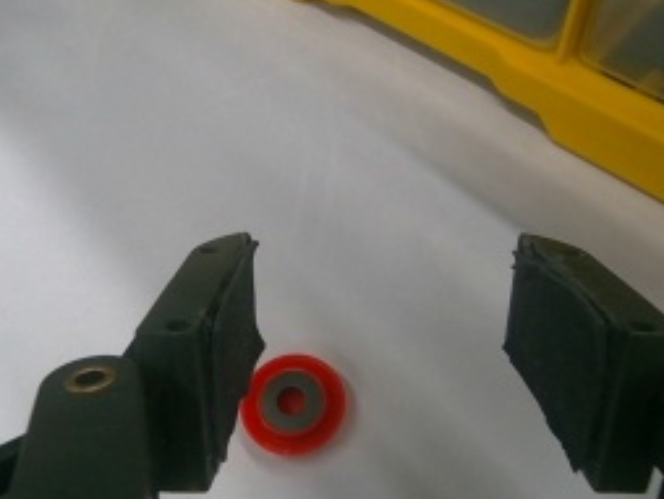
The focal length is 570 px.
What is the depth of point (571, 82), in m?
0.195
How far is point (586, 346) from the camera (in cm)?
8.2
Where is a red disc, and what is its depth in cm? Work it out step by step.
Location: (296, 401)
Edge pixels: (294, 356), (294, 453)
Apparent span = 453 - 356 = 97 px
Real span ≈ 2.7 cm
Depth = focal length * real span / apparent span = 570 * 2.7 / 97 = 15.9 cm
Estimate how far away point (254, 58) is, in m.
0.252
